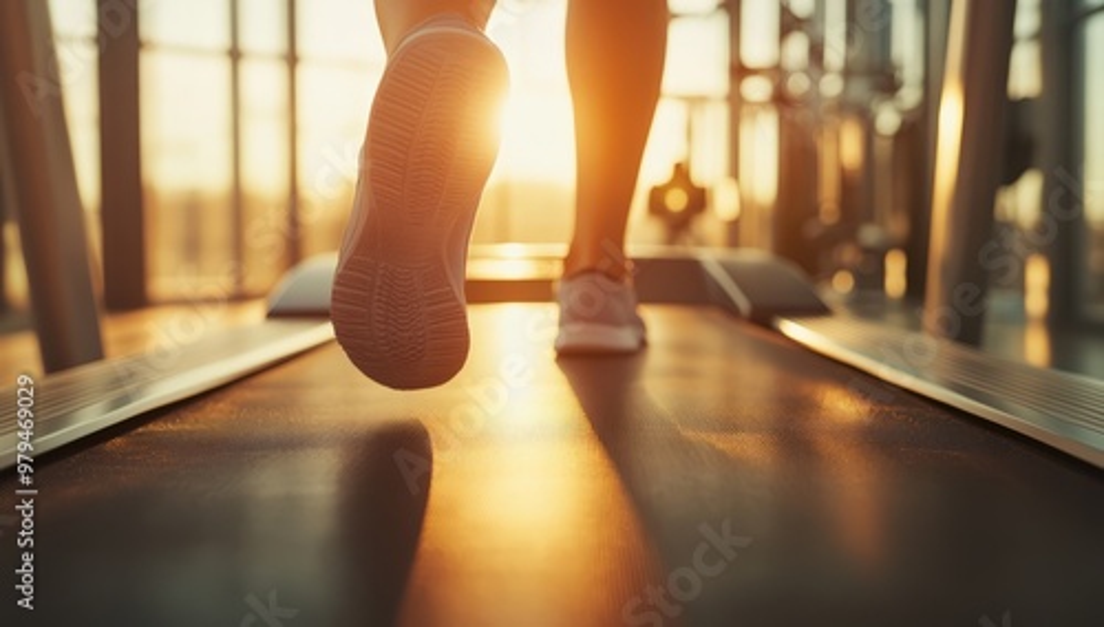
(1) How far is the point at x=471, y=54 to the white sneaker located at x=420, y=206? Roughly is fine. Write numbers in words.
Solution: eleven centimetres
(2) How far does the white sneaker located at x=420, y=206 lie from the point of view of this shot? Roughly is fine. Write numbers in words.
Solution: one hundred fourteen centimetres
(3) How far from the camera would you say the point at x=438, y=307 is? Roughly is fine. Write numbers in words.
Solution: one hundred fifteen centimetres
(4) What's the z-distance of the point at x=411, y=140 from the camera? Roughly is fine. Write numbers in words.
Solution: one hundred thirteen centimetres
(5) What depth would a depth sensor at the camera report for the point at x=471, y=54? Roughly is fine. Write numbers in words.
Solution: one hundred fourteen centimetres
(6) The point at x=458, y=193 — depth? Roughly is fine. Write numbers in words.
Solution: one hundred sixteen centimetres
